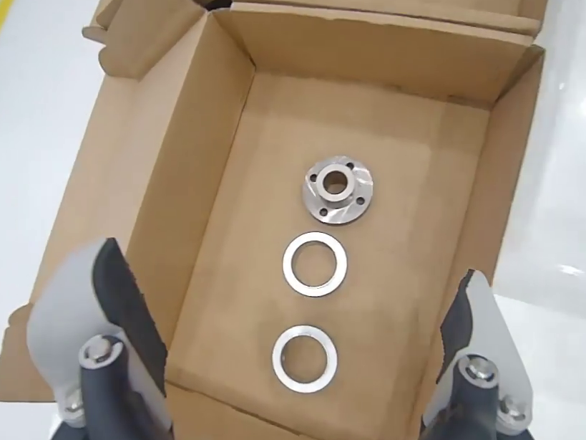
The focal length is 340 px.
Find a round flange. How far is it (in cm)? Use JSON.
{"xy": [337, 190], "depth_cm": 27.3}
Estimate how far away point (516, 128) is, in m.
0.201
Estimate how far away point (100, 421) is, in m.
0.068
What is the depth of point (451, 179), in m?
0.258
